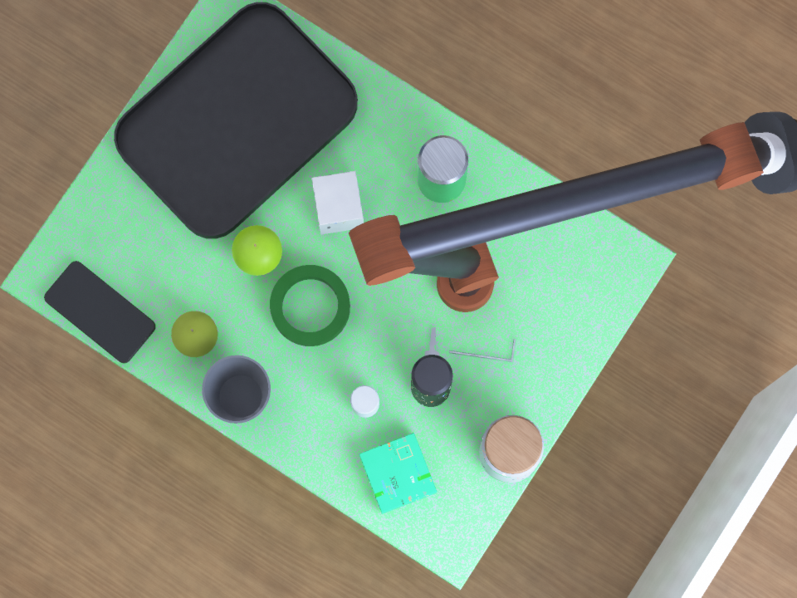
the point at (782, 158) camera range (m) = 2.6
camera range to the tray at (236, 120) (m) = 2.9
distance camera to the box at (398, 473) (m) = 2.8
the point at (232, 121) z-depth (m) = 2.9
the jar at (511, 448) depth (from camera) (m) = 2.7
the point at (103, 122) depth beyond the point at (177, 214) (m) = 0.7
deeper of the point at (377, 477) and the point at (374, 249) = point at (377, 477)
